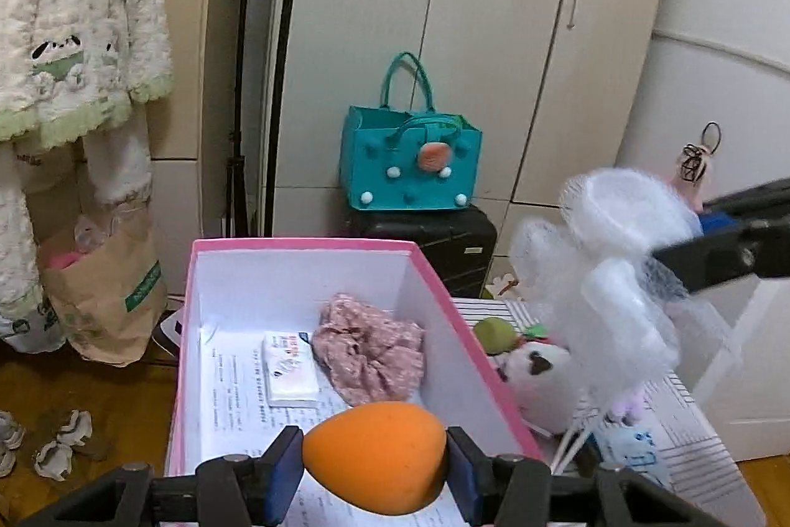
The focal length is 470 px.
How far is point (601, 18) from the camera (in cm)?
90.1
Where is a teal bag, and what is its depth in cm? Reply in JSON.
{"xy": [400, 159], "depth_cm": 91.2}
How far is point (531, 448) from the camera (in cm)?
25.4
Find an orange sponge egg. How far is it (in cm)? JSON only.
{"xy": [376, 454], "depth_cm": 13.3}
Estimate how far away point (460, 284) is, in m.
1.097
